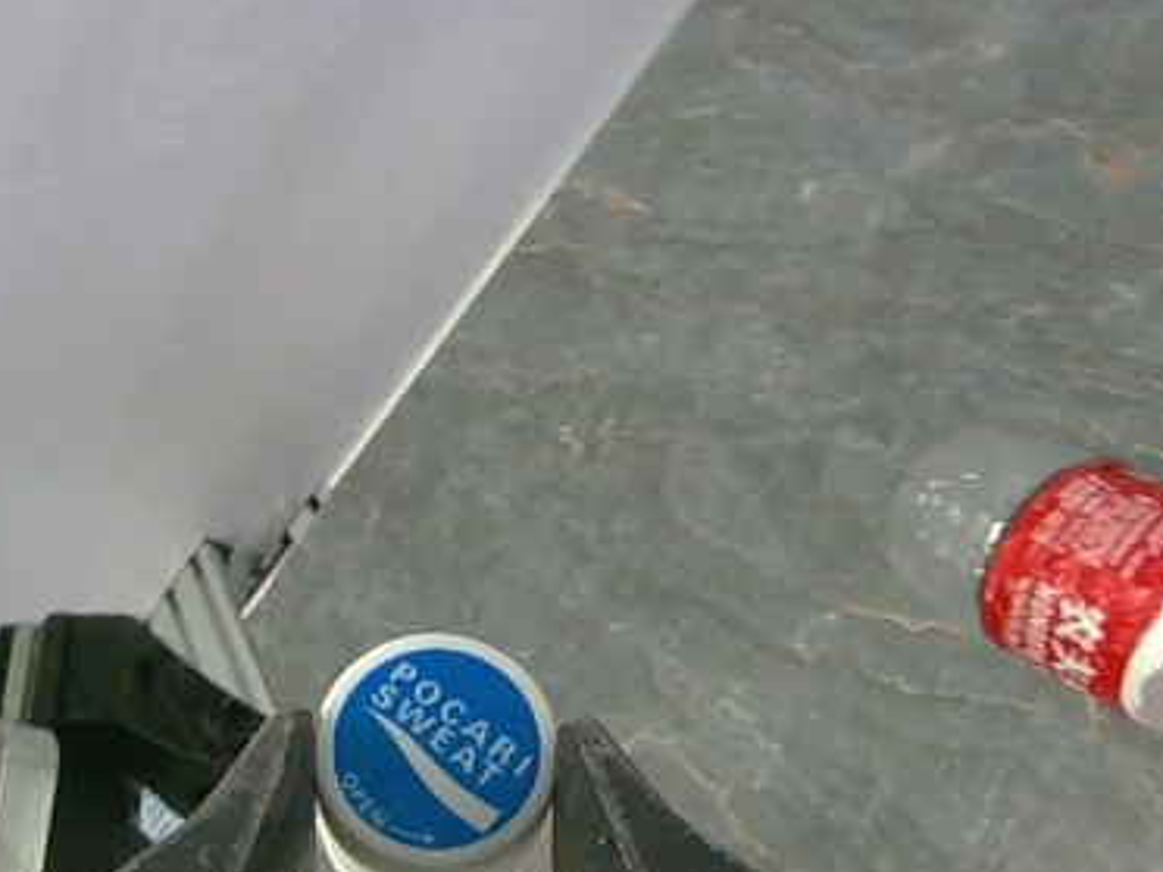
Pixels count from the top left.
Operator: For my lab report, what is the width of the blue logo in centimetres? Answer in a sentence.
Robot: The estimated width of the blue logo is 2.4cm.
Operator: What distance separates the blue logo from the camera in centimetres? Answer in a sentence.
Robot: The blue logo sits 14.5cm from the camera.
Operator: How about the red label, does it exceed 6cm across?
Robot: no
